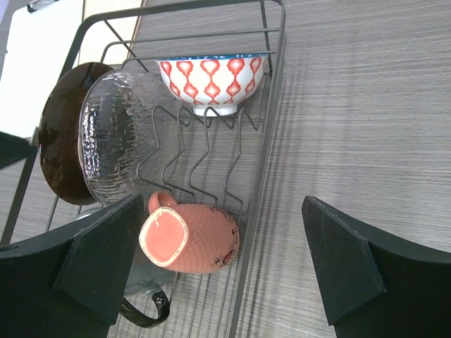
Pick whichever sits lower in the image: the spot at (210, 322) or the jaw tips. In the image, the spot at (210, 322) appears lower than the jaw tips.
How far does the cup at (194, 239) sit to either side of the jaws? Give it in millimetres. Roughly 22 millimetres left.
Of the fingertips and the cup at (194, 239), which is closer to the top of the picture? The fingertips are nearer the top of the picture than the cup at (194, 239).
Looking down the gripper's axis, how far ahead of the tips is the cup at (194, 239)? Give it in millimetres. 15 millimetres from the fingertips.
